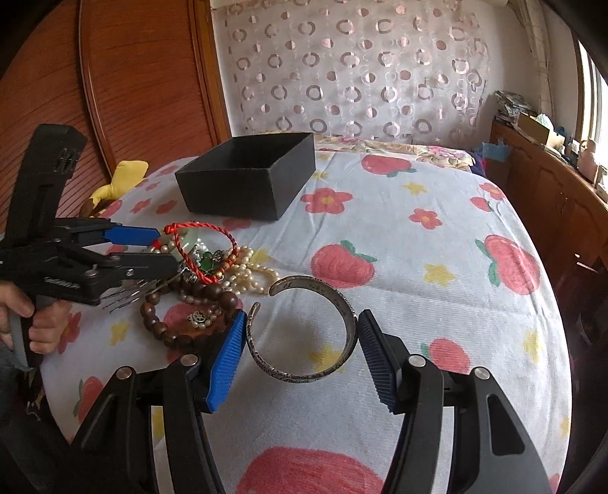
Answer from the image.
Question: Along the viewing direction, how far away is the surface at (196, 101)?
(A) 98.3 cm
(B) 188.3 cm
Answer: A

